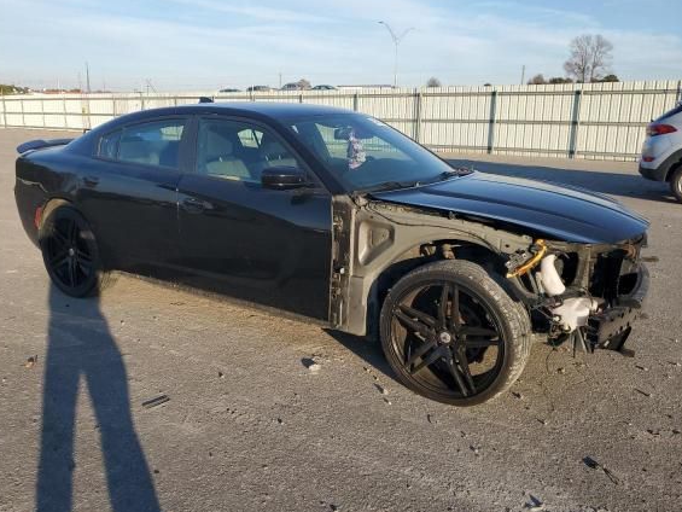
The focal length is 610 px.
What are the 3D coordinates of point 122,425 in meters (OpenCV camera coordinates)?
(-1.14, 0.89, 3.19)

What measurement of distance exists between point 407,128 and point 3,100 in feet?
97.8

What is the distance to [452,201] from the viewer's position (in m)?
3.60

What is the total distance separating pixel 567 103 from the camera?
1996cm

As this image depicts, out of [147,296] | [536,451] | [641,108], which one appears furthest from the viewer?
[641,108]

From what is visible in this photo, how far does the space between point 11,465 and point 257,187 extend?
82.1 inches

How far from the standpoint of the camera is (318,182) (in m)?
3.75

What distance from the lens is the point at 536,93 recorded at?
20.4 meters

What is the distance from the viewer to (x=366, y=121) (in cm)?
482

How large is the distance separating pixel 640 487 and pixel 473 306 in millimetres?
1172

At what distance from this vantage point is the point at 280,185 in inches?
145

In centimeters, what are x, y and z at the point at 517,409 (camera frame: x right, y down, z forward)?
(98, 86, 342)

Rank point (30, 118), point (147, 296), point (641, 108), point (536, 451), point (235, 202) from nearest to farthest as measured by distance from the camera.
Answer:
point (536, 451)
point (235, 202)
point (147, 296)
point (641, 108)
point (30, 118)

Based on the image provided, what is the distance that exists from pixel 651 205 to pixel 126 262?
867 cm

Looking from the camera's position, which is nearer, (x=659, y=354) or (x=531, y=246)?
(x=531, y=246)

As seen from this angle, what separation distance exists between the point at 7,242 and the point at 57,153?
9.02 ft

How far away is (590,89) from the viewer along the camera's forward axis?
1955 centimetres

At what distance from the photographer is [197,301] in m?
5.17

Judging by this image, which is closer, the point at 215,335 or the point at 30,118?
the point at 215,335

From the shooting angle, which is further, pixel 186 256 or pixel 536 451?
pixel 186 256

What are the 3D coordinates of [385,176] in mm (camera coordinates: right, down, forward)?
(296, -525, 4077)

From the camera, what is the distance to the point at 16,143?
2569 centimetres

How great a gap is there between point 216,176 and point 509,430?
248cm
